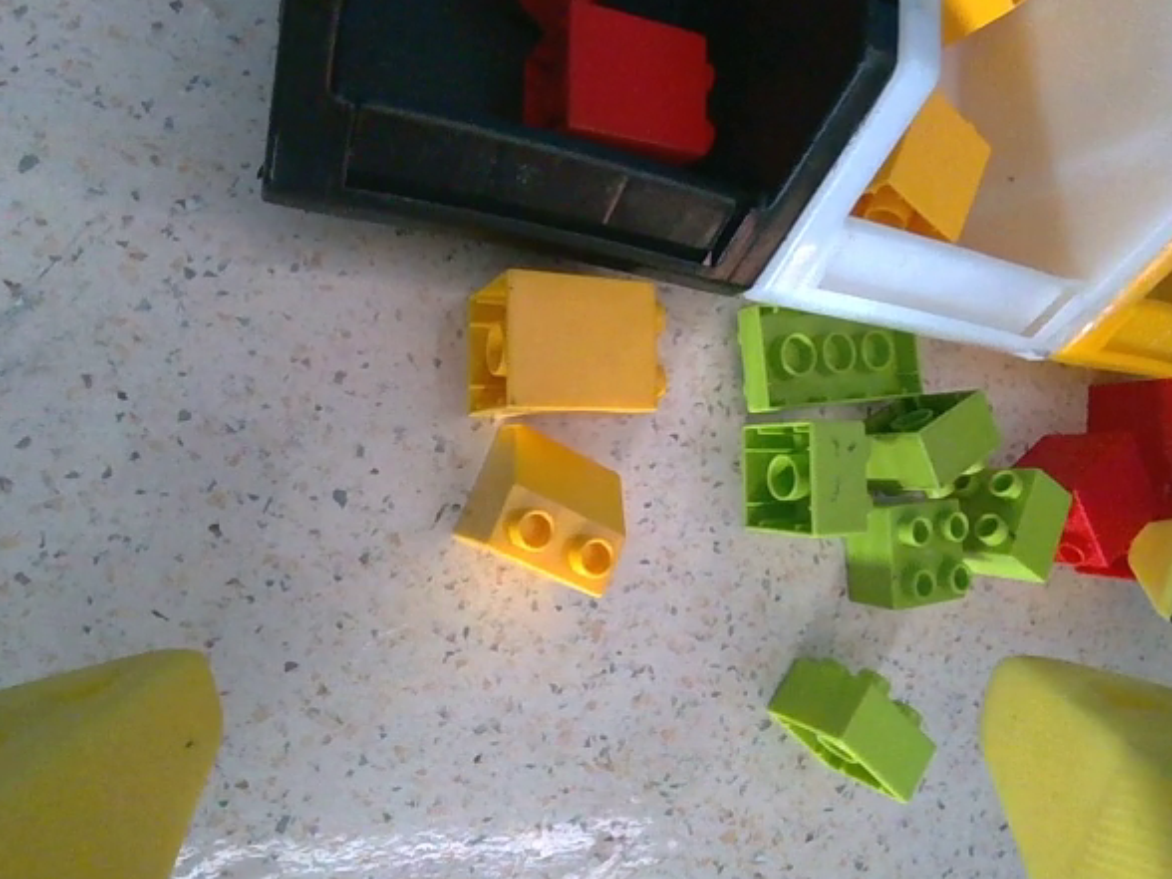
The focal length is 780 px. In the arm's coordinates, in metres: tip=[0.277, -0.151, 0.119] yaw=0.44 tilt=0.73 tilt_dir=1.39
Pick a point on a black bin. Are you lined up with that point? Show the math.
Black bin: at (507, 166)
Spot straight below the gripper: (394, 591)
Gap right in the image: about 0.012 m
Gap up in the image: about 0.094 m
Image right, in the arm's axes = (cos(yaw), sin(yaw)) = (cos(0.44), sin(0.44)) = (0.905, 0.426)
Image up, in the arm's axes = (-sin(yaw), cos(yaw)) = (-0.426, 0.905)
Move = gap right * image right + gap up * image up = 0.012 * (0.905, 0.426) + 0.094 * (-0.426, 0.905) = (-0.029, 0.090) m
New position = tip + move = (0.277, -0.151) + (-0.029, 0.090) = (0.248, -0.061) m
Length of the move = sqrt((-0.029)^2 + 0.090^2) = 0.095 m
Lined up (within 0.02 m)? 0.095 >= 0.02, so no
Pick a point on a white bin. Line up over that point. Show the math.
White bin: at (945, 295)
Spot straight below the gripper: (394, 591)
Gap right in the image: about 0.147 m
Gap up in the image: about 0.081 m
Image right, in the arm's axes = (cos(yaw), sin(yaw)) = (cos(0.44), sin(0.44)) = (0.905, 0.426)
Image up, in the arm's axes = (-sin(yaw), cos(yaw)) = (-0.426, 0.905)
Move = gap right * image right + gap up * image up = 0.147 * (0.905, 0.426) + 0.081 * (-0.426, 0.905) = (0.099, 0.136) m
New position = tip + move = (0.277, -0.151) + (0.099, 0.136) = (0.376, -0.015) m
Length of the move = sqrt(0.099^2 + 0.136^2) = 0.168 m
Lined up already (within 0.02 m)? 0.168 >= 0.02, so no
